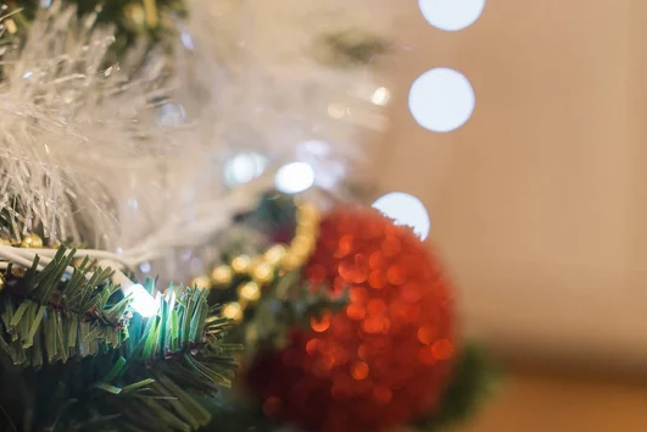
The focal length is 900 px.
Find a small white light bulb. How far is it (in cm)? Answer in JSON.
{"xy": [133, 291], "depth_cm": 24.0}
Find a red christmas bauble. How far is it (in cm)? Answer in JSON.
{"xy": [366, 336], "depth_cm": 31.6}
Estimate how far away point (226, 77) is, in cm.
34.0
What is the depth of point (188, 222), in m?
0.305
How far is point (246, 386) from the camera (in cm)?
34.1
